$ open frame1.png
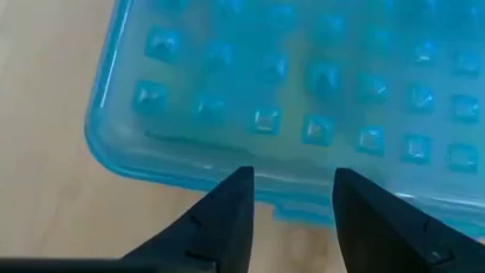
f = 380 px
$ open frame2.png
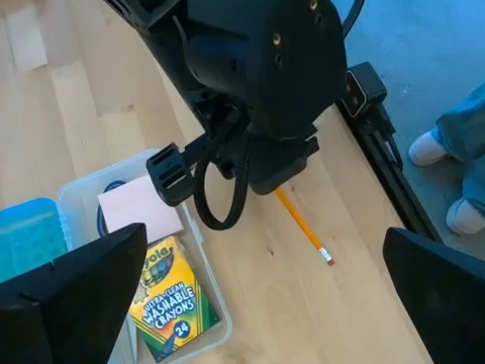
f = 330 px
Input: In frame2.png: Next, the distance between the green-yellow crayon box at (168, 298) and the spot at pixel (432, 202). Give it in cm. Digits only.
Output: 109.0
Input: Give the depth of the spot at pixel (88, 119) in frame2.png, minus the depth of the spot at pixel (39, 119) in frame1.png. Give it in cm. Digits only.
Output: 25.4
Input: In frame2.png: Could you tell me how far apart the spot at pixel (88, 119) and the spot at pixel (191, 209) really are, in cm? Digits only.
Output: 18.8
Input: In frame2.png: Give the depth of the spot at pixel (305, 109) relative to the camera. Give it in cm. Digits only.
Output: 16.2
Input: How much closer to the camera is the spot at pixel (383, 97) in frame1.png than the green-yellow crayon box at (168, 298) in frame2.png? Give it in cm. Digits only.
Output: 17.4
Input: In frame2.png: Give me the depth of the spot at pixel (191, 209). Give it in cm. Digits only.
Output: 37.6
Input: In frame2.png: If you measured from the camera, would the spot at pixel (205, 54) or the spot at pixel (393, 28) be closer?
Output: spot at pixel (205, 54)
